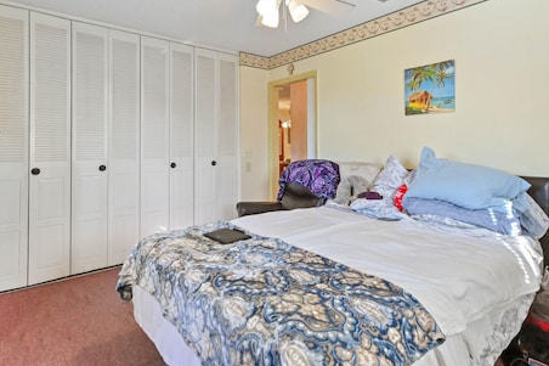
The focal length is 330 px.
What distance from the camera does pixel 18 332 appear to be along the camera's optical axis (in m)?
2.33

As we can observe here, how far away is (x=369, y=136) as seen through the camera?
3262mm

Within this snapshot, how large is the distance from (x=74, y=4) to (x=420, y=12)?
298cm

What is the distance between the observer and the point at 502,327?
164 centimetres

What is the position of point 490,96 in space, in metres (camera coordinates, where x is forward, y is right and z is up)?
(2.38, 1.60, 0.64)

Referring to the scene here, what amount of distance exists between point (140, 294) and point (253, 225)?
762 mm

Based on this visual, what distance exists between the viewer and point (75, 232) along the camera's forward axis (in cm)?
327

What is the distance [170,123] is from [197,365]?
9.58 feet

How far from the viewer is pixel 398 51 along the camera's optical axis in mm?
2917

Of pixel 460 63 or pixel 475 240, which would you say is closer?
pixel 475 240

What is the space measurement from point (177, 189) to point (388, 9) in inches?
113

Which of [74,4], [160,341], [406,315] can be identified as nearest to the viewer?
[406,315]

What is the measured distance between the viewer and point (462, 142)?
8.39 feet

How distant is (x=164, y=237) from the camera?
1.91 metres

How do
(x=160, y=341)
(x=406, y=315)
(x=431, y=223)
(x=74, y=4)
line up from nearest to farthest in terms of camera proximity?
1. (x=406, y=315)
2. (x=160, y=341)
3. (x=431, y=223)
4. (x=74, y=4)

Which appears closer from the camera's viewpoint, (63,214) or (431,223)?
(431,223)

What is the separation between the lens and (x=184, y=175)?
3.93 m

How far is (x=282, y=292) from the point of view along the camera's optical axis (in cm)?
121

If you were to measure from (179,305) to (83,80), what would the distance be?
2768 millimetres

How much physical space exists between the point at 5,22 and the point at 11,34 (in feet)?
0.33

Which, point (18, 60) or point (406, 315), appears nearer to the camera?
point (406, 315)

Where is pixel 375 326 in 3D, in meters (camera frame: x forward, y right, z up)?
(1.05, 0.32, -0.44)

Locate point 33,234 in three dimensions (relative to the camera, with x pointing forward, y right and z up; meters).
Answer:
(3.04, -2.16, -0.45)
